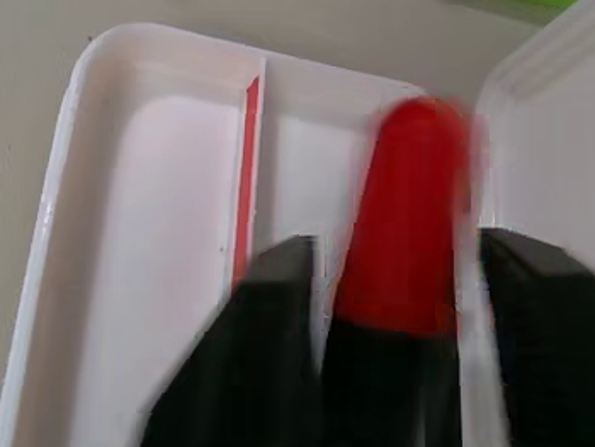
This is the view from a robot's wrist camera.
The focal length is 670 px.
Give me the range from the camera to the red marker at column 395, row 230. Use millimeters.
It's about 141 millimeters away.
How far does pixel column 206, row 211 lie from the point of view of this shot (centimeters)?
I'd estimate 15 centimeters.
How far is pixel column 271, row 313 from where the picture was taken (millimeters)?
Close to 78 millimeters.
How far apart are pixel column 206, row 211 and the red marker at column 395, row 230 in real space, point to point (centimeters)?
Approximately 4 centimeters.
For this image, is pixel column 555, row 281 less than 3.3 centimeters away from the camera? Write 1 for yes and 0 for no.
0
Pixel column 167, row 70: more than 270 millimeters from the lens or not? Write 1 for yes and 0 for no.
0
